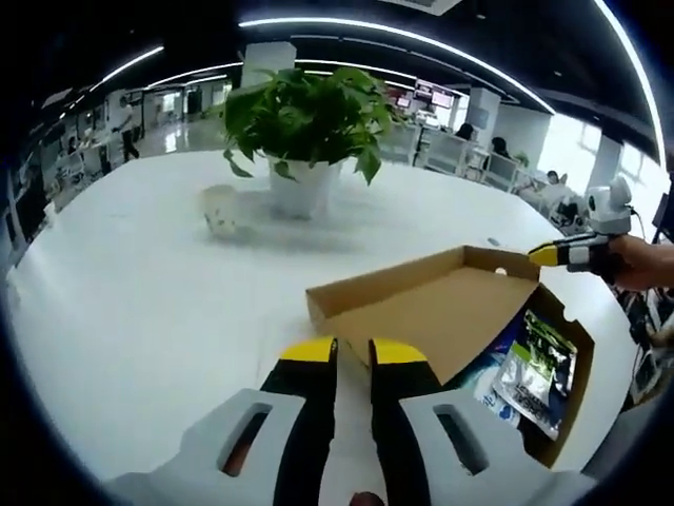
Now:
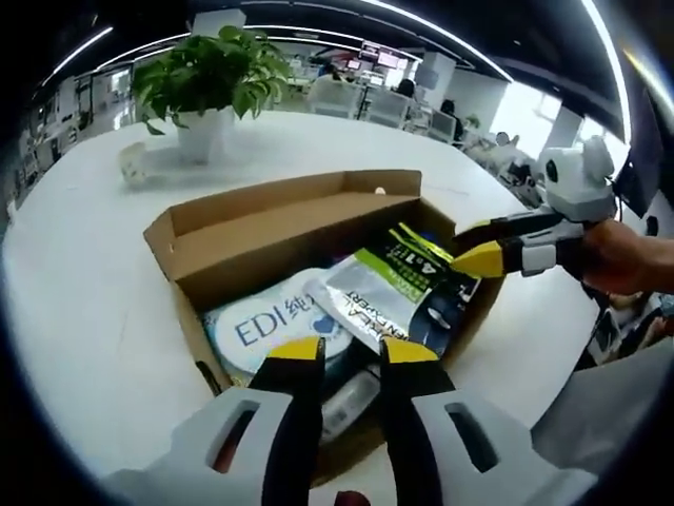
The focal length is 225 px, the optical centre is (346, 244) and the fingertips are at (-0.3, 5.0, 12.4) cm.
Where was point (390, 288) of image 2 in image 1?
[531, 370]
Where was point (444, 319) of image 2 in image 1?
[564, 390]
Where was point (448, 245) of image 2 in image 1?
[561, 326]
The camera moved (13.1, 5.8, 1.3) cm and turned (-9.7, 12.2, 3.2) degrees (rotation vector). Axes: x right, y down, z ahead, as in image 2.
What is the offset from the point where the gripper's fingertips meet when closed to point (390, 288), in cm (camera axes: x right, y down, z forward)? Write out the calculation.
Match in image 1: (531, 370)
Lens distortion: too large to triangulate
Estimated depth ≈ 18.6 cm
Right of the camera = (x - centre x) · depth / focal length = (390 - 346) · 18.6 / 225 = 3.6 cm
Down from the camera = (y - centre y) · depth / focal length = (288 - 244) · 18.6 / 225 = 3.6 cm
Offset = (right, down, depth) - fingertips = (3.6, 3.6, 18.6) - (-0.3, 5.0, 12.4) = (3.9, -1.4, 6.2) cm
If I closed now, would that point be between the fingertips? no
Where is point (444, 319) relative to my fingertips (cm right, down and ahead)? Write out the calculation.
Match in image 1: (564, 390)
Lens distortion: too large to triangulate
Estimated depth ≈ 16.6 cm
Right of the camera ≈ 8.2 cm
Down from the camera ≈ 6.2 cm
Offset = (right, down, depth) - fingertips = (8.2, 6.2, 16.6) - (-0.3, 5.0, 12.4) = (8.5, 1.2, 4.2) cm
If I closed now, would that point be between the fingertips? no
